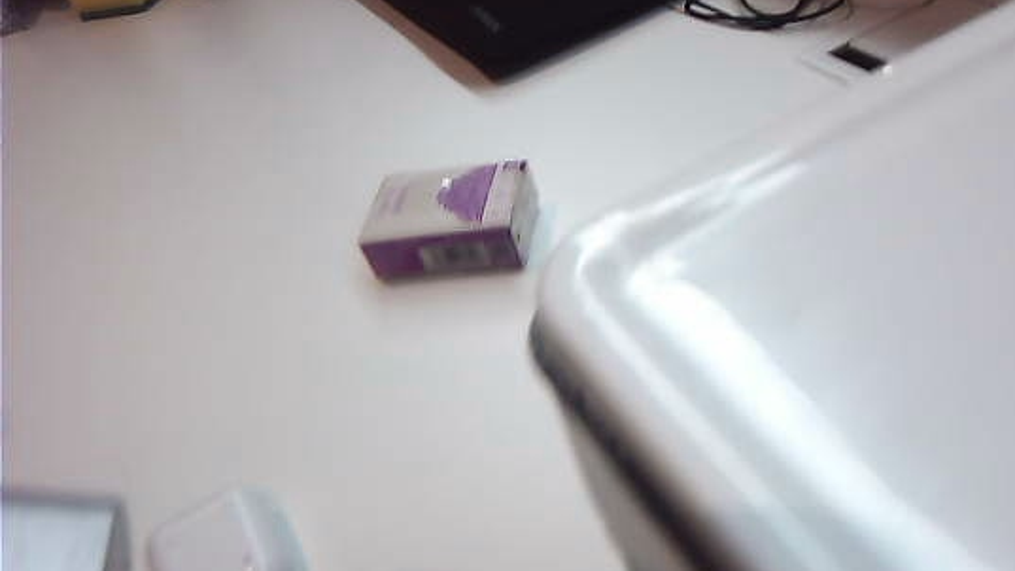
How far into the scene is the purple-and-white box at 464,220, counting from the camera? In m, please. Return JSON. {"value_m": 0.398}
